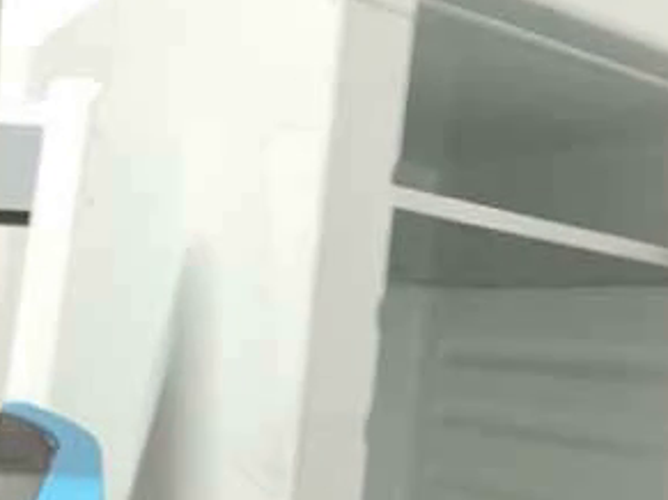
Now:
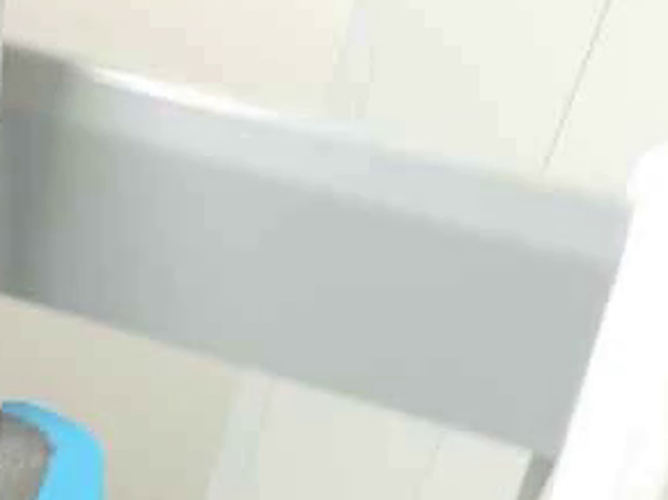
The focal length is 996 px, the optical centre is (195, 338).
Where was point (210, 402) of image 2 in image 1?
out of view
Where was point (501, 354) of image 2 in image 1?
[0, 171]
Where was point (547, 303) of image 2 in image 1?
[16, 144]
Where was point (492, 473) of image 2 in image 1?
[99, 338]
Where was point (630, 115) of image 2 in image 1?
[122, 121]
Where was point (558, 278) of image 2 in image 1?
[19, 132]
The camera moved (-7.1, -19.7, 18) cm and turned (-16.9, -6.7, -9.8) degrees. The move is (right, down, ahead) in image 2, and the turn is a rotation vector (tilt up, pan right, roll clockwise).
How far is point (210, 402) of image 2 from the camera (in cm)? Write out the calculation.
In image 1: out of view, so can't triangulate
Depth ≈ 93.3 cm
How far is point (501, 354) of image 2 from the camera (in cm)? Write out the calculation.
In image 1: (0, 171)
Lens distortion: small
With the camera's turn undone = (0, 171) rotated by (16.9, 6.7, 9.8) degrees = (166, -175)
Shift in y = -175 - 354 = -529 px
Pixels from centre = -175 - 338 = -513 px
Depth = (focal length × move down - pixels from centre × move ahead) / shift = (996 × (-19.7) - (-513) × 18) / (-529) = (-19621.2 - (-9234)) / (-529) = -10387.2 / (-529) = 19.6 cm
